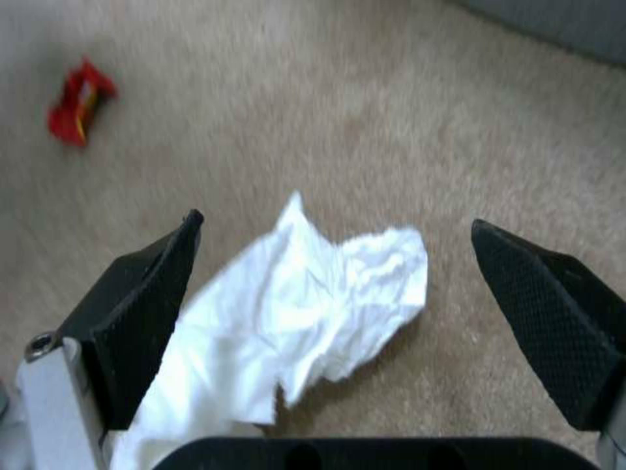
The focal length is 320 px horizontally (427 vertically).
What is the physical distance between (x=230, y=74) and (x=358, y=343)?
0.21 meters

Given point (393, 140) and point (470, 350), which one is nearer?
point (470, 350)

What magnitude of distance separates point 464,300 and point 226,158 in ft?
0.61

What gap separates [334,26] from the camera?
0.30m

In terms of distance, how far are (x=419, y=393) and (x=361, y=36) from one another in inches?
9.17

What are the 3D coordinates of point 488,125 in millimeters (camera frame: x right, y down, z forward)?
(132, -63, 239)

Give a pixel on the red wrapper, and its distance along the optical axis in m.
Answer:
[78,100], 0.270 m

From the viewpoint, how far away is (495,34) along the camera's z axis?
0.901ft

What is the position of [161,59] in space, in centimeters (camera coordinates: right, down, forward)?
(-14.7, -12.8, 30.2)

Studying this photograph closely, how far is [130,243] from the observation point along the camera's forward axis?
0.23m

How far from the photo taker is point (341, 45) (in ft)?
0.94

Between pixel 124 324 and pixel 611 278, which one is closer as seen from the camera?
pixel 124 324

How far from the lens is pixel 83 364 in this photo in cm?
6.5

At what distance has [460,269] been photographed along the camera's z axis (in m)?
0.20

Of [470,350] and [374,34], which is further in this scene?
[374,34]

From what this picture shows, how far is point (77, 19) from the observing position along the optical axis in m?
0.34

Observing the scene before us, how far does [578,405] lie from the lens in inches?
2.93

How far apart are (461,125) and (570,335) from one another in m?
0.19
